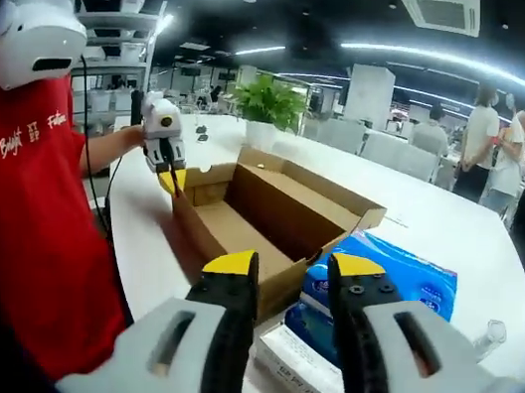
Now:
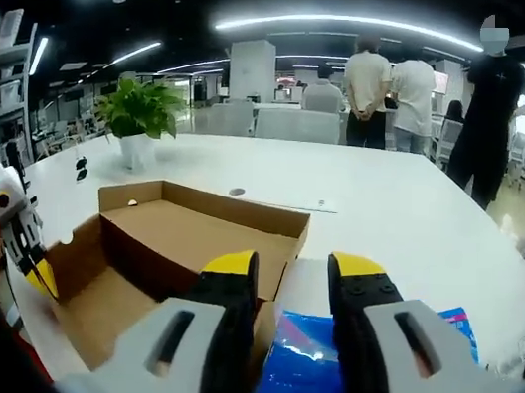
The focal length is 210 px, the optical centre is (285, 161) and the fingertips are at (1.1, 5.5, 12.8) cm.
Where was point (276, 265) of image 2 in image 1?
[347, 227]
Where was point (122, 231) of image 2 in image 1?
[258, 177]
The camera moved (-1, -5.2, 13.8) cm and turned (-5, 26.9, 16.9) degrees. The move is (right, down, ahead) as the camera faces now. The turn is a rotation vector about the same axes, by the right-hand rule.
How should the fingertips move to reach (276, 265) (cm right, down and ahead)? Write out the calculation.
Same point in image 1: (347, 227)
Lens distortion: too large to triangulate
Depth by eye ~ 21.1 cm
Right of the camera ~ -1.0 cm
Down from the camera ~ 11.6 cm
Offset = (right, down, depth) - fingertips = (-1.0, 11.6, 21.1) - (1.1, 5.5, 12.8) = (-2.1, 6.1, 8.3) cm
If I closed now, would that point be between the fingertips? no
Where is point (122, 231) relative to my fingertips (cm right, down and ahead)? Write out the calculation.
Same point in image 1: (258, 177)
Lens distortion: too large to triangulate
Depth by eye ~ 19.8 cm
Right of the camera ~ -21.1 cm
Down from the camera ~ 9.2 cm
Offset = (right, down, depth) - fingertips = (-21.1, 9.2, 19.8) - (1.1, 5.5, 12.8) = (-22.2, 3.7, 7.0) cm
If I closed now, would that point be between the fingertips? no
